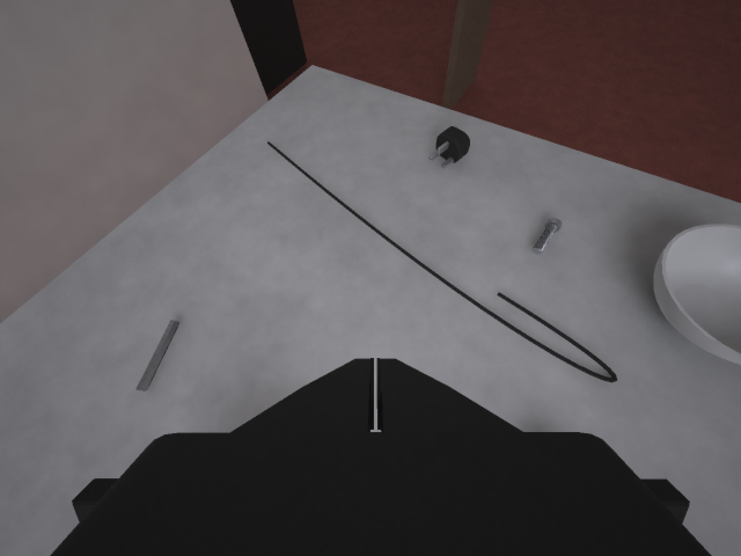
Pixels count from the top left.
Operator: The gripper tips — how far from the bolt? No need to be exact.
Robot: Approx. 30 centimetres.
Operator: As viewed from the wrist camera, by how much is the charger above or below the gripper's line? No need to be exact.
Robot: 12 centimetres up.
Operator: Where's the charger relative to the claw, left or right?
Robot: Right.
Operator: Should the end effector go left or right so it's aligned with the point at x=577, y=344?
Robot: Right.
